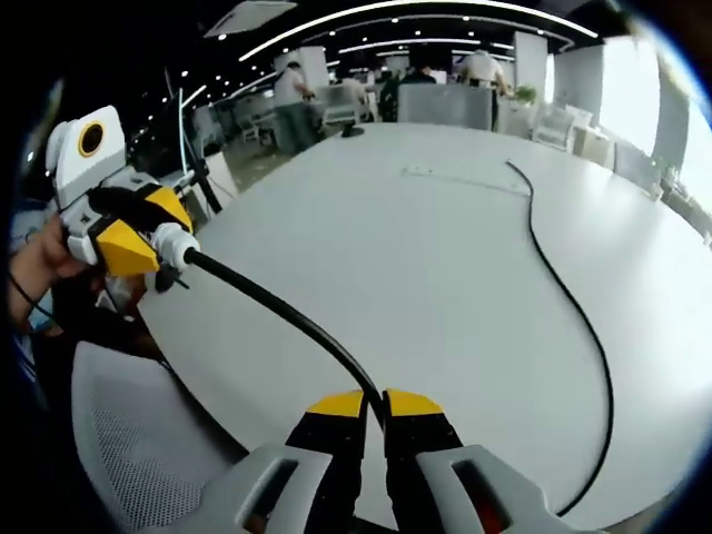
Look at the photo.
I'm checking: the white power strip seen at (462, 175) further than 10 inches from the camera?
A) No
B) Yes
-> B)
I'm checking: the spot at (279, 90) further than 65 inches from the camera?
A) No
B) Yes
-> B)
I'm checking: the spot at (371, 389) further than 3 inches from the camera?
A) Yes
B) No
-> A)
I'm checking: the spot at (530, 318) further than 5 inches from the camera?
A) Yes
B) No
-> A)
